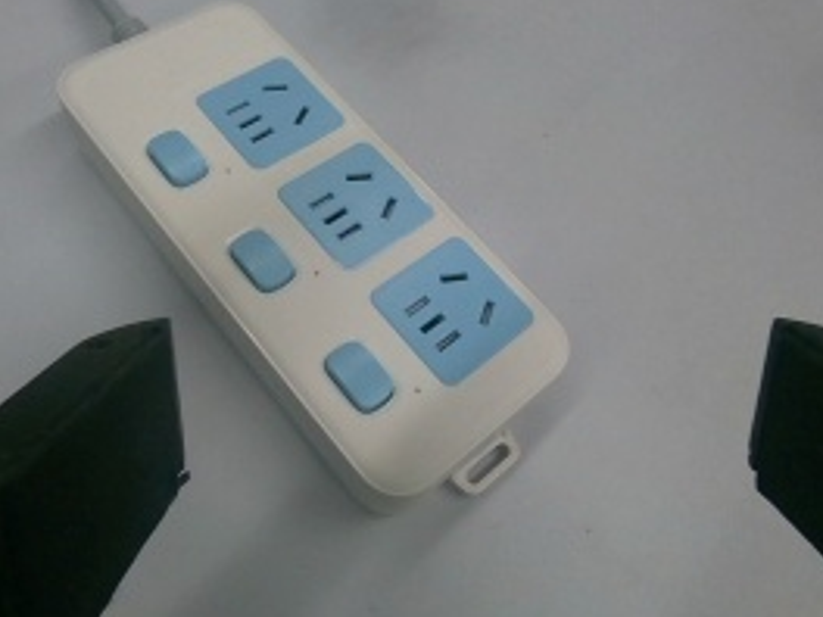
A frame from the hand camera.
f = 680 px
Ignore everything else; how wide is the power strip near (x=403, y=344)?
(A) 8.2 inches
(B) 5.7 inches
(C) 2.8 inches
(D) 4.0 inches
C
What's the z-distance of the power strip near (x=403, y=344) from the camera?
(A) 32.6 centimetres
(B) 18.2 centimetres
B
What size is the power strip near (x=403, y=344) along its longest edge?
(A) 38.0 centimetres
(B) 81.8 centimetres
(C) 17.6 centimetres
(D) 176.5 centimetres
C
